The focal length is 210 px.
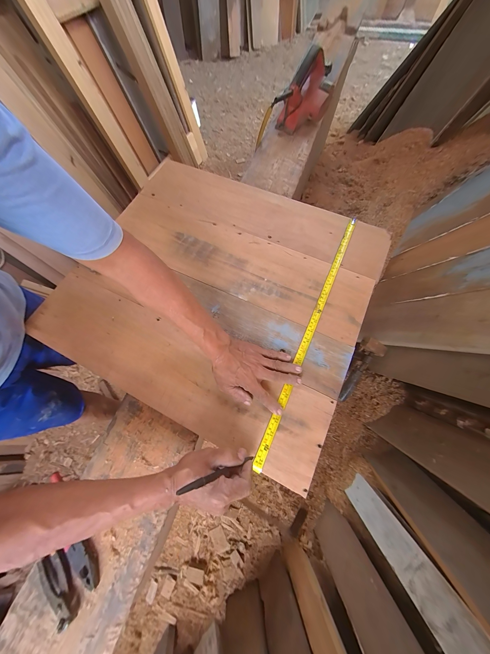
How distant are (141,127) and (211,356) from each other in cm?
158.6

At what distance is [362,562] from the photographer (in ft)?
1.644

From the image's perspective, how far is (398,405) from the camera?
0.648 metres

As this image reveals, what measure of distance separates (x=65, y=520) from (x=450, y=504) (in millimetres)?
721

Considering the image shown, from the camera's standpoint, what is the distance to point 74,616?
336 millimetres

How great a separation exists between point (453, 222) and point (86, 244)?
944 mm

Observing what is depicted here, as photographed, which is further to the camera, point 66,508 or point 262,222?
point 262,222

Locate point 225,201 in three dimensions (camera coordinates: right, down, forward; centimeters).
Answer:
(-5.6, -36.1, 62.0)

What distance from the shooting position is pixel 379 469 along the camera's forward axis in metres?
0.613

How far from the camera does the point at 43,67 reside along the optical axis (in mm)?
994

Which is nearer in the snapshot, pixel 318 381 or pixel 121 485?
pixel 121 485

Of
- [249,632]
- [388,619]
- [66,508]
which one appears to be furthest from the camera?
[249,632]

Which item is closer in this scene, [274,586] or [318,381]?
[318,381]

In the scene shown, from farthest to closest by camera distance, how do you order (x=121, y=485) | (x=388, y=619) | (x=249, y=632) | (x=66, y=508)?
1. (x=249, y=632)
2. (x=388, y=619)
3. (x=121, y=485)
4. (x=66, y=508)

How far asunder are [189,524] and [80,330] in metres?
0.752

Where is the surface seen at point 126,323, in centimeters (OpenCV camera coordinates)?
(-27.3, -0.7, 49.6)

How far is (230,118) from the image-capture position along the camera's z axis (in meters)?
1.820

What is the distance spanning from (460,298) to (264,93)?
2486mm

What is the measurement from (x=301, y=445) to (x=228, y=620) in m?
0.706

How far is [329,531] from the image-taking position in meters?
0.613

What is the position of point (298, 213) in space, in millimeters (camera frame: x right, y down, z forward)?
(149, -318, 602)

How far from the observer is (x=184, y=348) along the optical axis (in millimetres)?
471

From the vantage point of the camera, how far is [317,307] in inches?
19.66
